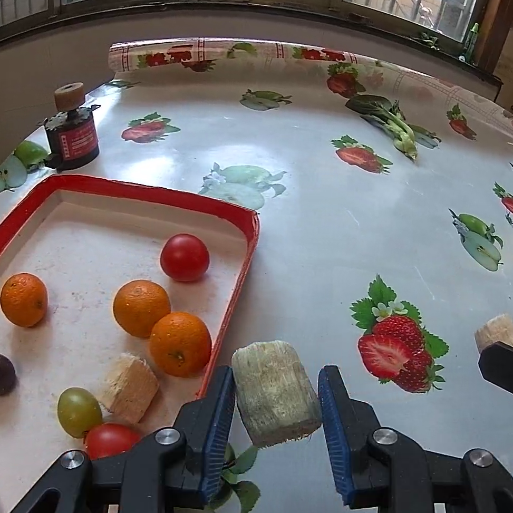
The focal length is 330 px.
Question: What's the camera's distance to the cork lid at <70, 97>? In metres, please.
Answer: ~0.234 m

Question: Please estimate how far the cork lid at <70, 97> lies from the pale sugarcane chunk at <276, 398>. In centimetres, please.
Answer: ~33.4 cm

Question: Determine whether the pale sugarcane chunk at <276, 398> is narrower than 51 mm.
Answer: yes

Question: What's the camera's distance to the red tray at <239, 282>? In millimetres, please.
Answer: ~191 mm

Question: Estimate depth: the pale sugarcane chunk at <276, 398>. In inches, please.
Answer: ~4.2 in

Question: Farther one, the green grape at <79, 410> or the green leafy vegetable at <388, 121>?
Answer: the green leafy vegetable

